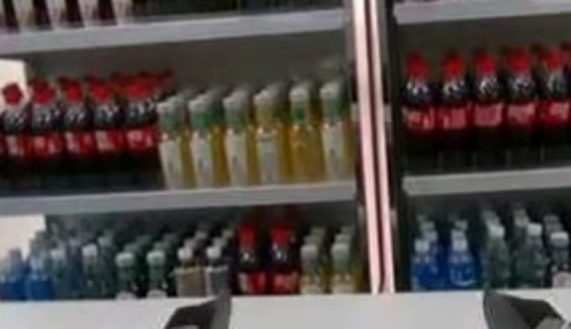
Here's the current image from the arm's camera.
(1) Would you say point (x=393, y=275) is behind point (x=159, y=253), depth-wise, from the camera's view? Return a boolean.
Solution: False
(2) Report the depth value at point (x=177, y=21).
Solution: Roughly 4.8 ft.
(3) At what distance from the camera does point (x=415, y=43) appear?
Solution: Roughly 5.3 ft.
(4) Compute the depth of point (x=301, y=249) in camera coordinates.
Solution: Roughly 4.9 ft.
